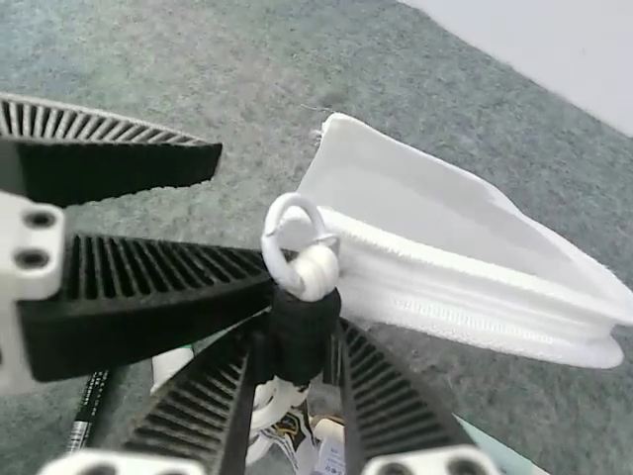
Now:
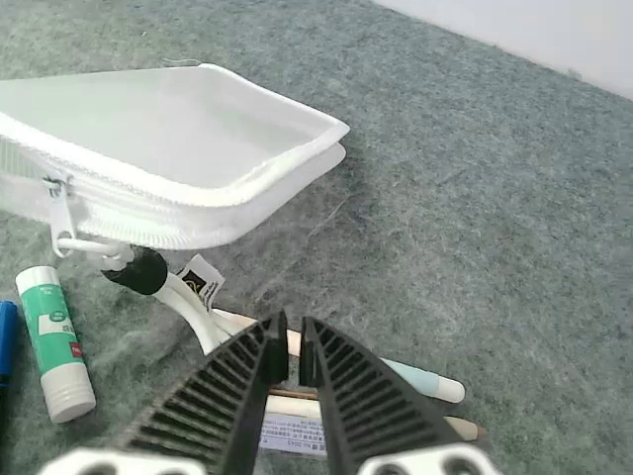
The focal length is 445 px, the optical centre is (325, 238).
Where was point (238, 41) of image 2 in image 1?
[379, 80]
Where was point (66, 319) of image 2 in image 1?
hidden
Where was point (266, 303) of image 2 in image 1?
hidden
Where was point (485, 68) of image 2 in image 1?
[619, 158]
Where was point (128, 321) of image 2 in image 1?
hidden
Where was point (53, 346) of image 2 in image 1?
hidden
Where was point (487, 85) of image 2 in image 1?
[620, 176]
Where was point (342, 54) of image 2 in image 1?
[477, 114]
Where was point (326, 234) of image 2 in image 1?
hidden
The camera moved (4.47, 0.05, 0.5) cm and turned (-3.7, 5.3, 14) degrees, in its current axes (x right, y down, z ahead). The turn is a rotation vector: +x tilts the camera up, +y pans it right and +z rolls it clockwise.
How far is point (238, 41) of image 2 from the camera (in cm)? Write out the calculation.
In image 1: (379, 80)
Lens distortion: small
Without the rotation = (379, 80) rotated by (3.7, -5.3, -14) degrees = (295, 44)
Shift in x = 295 − 238 = 57 px
Pixels from centre = 295 − 325 = -30 px
Depth = (focal length × move right − pixels from centre × move ahead) ÷ shift = (445 × 4.47 − (-30) × 0.5) ÷ 57 = (1989.15 − (-15)) ÷ 57 = 2004.15 ÷ 57 = 35.2 cm
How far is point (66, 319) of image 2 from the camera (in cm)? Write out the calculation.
In image 1: hidden, so can't triangulate
Estimated depth ≈ 23.1 cm
